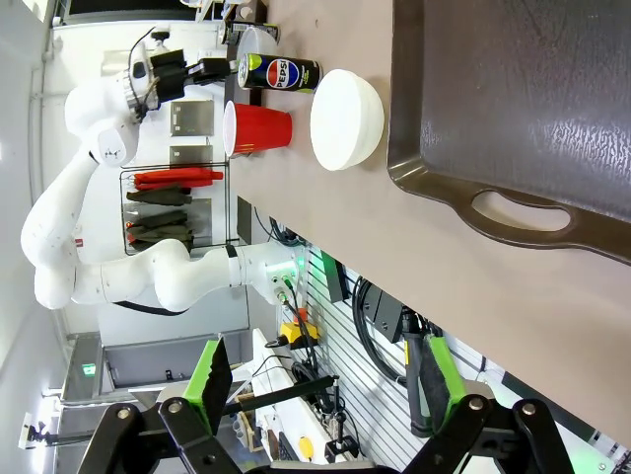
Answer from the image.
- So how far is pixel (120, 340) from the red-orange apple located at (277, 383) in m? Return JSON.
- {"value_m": null}
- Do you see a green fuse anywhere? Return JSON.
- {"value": false}
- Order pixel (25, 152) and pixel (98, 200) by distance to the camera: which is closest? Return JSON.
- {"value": "pixel (25, 152)"}
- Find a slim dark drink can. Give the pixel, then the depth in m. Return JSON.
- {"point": [280, 71], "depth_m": 0.46}
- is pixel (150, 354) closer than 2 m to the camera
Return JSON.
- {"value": false}
